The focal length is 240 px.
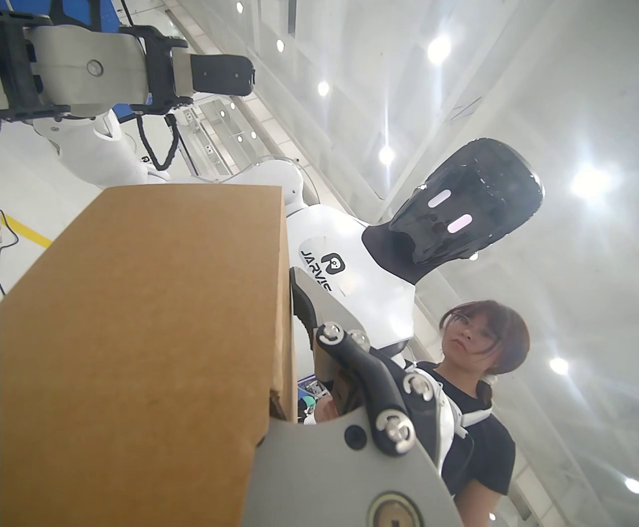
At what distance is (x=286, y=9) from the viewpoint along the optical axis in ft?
15.26

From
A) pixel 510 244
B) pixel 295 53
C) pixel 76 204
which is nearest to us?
pixel 76 204

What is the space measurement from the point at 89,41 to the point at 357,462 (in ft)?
0.74

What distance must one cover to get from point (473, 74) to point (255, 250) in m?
5.03

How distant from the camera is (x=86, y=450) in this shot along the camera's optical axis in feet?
0.13

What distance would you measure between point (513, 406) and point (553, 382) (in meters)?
0.99

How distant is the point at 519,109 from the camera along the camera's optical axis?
3.13 metres

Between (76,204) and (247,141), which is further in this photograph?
(247,141)

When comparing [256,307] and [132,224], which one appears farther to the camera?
[132,224]

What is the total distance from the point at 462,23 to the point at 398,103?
1345 mm

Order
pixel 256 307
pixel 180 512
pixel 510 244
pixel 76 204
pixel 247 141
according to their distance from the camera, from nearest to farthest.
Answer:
pixel 180 512
pixel 256 307
pixel 76 204
pixel 510 244
pixel 247 141

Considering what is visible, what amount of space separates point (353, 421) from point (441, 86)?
5.04 m

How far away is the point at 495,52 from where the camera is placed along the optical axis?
10.053ft

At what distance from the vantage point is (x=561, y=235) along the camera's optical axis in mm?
3323

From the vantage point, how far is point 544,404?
14.208 feet

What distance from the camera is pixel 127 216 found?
0.280ft

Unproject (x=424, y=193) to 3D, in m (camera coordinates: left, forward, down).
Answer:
(-0.201, 0.399, -0.126)

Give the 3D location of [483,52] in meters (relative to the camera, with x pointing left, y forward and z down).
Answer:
(-2.529, 3.070, -3.057)

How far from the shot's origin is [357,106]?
469.6 cm

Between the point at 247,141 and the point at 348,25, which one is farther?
the point at 247,141

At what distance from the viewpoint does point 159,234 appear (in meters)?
0.08

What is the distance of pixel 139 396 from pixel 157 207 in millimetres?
69

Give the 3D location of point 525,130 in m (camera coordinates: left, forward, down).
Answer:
(-3.172, 3.182, -1.978)
